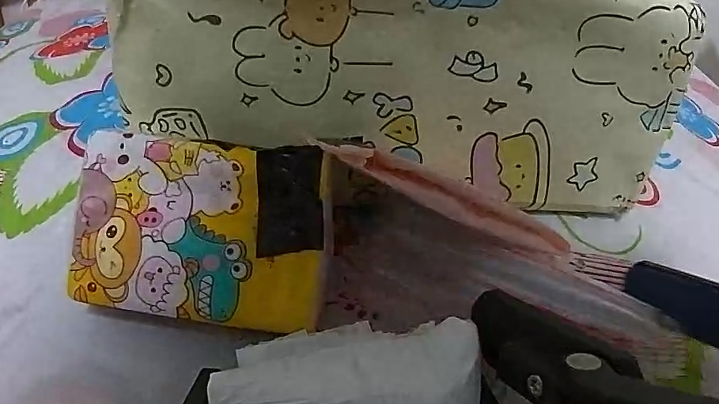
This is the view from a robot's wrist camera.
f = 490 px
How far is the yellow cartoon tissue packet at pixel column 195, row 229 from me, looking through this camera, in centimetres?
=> 12.4cm
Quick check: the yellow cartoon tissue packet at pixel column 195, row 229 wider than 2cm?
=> Yes
